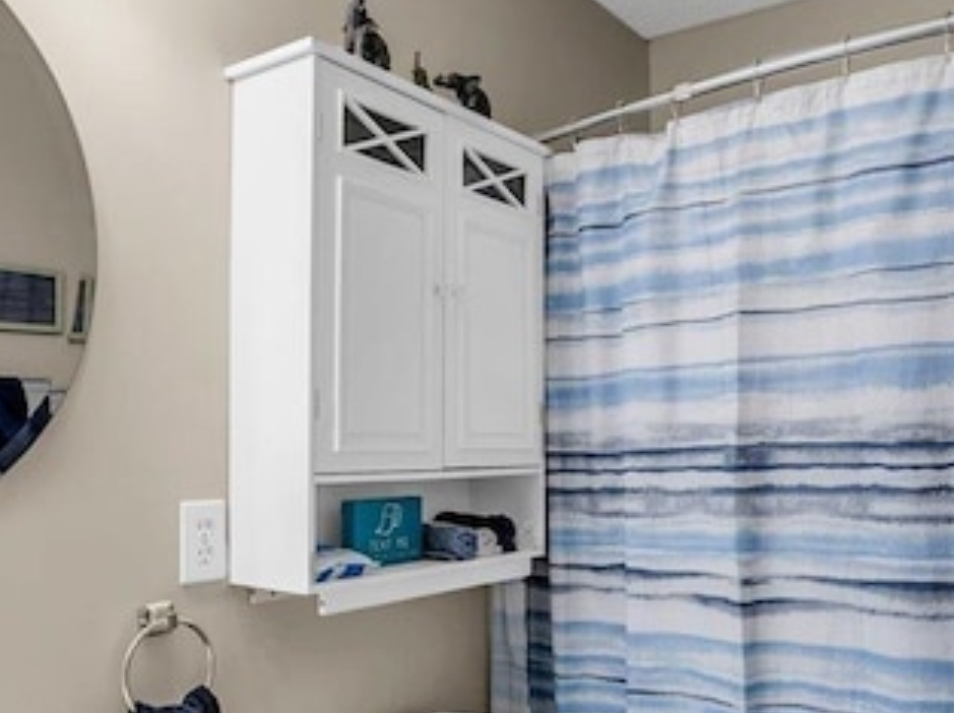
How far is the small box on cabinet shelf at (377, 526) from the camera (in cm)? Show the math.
Opposite edges: (339, 530), (423, 530)
True size ≈ 15.1 cm
Size in the image = 423 - 339 = 84 px
Focal length ≈ 980 px
Depth = focal length × true size / size in the image = 980 × 15.1 / 84 = 176.2 cm
